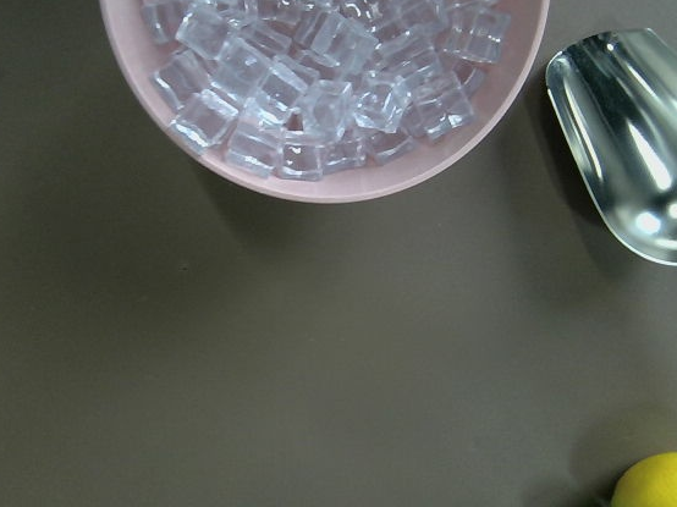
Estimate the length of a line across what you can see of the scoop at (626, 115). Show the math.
Physical size ≈ 12.9 cm
Edges: (626, 31), (626, 246)
Apparent size = 246 - 31 = 215 px
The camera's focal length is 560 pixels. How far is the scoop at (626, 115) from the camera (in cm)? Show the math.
Depth = focal length * physical size / apparent size = 560 * 12.9 / 215 = 33.6 cm
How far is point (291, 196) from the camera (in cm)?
26.3
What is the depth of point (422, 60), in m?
0.282
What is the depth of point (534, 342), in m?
0.377
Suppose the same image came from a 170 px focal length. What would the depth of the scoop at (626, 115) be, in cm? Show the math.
Depth = focal length * physical size / apparent size = 170 * 12.9 / 215 = 10.2 cm
